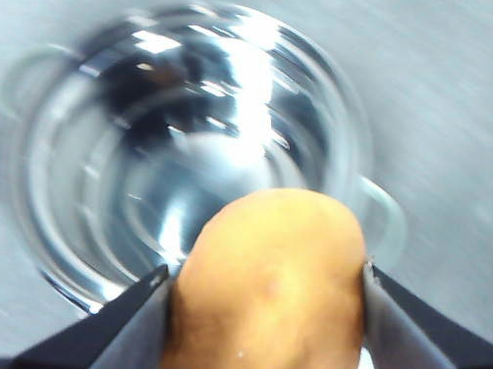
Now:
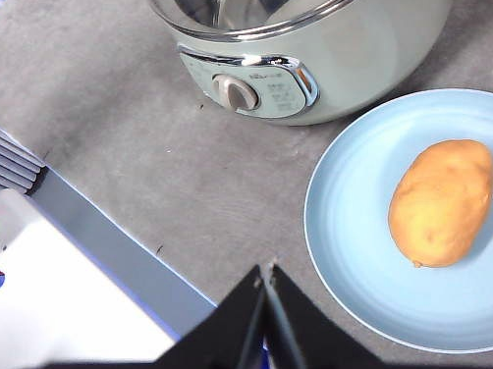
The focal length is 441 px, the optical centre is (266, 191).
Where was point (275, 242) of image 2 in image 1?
out of view
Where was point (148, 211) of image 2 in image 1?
out of view
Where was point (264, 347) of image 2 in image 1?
on the gripper
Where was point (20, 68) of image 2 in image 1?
out of view
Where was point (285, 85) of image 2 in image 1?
hidden
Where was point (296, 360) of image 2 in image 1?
on the gripper
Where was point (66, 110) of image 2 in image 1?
out of view
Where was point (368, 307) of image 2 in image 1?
out of view
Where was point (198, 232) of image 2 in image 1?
out of view
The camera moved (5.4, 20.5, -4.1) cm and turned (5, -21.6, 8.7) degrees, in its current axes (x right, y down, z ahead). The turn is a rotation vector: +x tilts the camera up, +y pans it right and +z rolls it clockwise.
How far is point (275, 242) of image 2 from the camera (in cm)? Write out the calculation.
Same point in image 1: out of view, so can't triangulate
Depth by eye ~ 38.5 cm
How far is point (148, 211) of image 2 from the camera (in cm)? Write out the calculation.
Same point in image 1: out of view, so can't triangulate
Depth by eye ~ 44.9 cm
